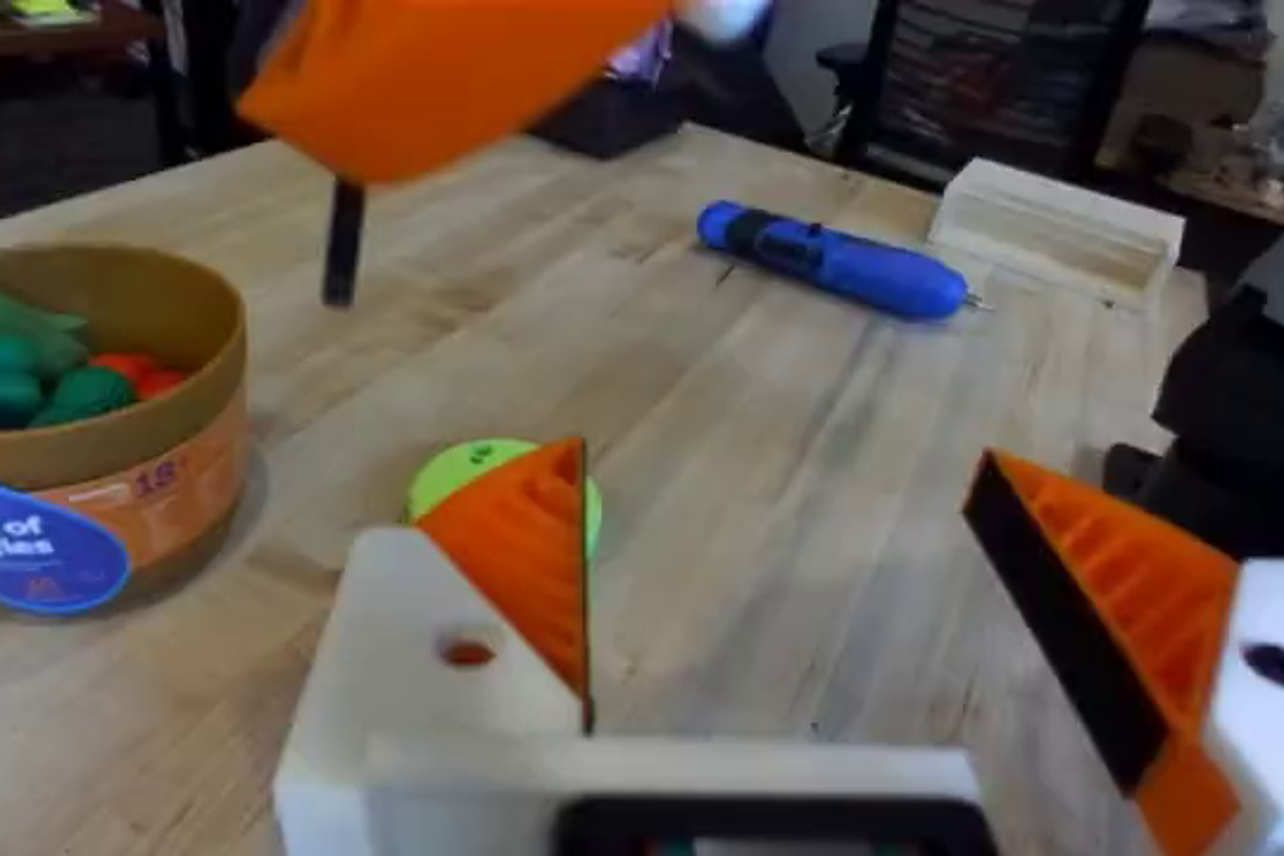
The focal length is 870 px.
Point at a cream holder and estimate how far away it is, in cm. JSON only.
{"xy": [1040, 241], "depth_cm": 76.1}
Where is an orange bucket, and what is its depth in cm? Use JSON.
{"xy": [63, 452], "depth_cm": 28.0}
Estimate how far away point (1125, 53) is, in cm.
150.7
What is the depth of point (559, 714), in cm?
9.5
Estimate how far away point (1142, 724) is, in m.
0.116
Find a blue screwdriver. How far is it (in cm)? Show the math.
Position in the image: (833, 257)
Opposite edges: (697, 221), (966, 302)
Size in the image = √((966 - 697)² + (302 - 221)²) = 281 px
Real size ≈ 21.3 cm
Depth = focal length · real size / size in the image = 870 · 21.3 / 281 = 65.9 cm
